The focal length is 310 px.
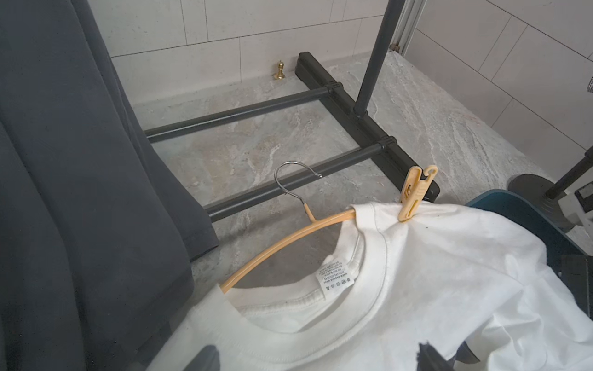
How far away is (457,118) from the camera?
24.46 inches

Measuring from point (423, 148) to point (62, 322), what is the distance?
0.533m

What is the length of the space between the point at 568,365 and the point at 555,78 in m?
0.522

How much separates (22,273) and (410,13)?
2.674 ft

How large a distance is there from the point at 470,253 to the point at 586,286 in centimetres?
14.5

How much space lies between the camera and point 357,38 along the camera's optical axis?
0.708 m

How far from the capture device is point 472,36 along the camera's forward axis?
649mm

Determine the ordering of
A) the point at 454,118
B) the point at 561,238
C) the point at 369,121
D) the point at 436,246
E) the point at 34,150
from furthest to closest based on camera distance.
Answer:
the point at 454,118, the point at 369,121, the point at 561,238, the point at 436,246, the point at 34,150

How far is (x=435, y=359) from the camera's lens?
0.082 meters

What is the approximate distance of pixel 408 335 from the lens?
0.232m

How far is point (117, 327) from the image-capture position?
28.4cm

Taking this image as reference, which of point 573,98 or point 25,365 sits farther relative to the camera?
point 573,98

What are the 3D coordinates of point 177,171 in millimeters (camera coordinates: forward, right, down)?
(451, -165, -18)

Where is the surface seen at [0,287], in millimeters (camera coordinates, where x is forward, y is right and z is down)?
(228, -200, 64)

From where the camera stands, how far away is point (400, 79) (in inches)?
26.85

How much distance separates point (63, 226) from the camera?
10.27 inches

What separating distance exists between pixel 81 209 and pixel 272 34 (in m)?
0.450

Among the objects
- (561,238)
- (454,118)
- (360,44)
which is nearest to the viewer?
(561,238)

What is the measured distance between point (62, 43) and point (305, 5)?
1.501ft

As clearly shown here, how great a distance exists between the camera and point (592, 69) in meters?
0.503

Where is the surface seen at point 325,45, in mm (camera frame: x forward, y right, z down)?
(672, 65, -289)

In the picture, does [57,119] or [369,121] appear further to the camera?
[369,121]
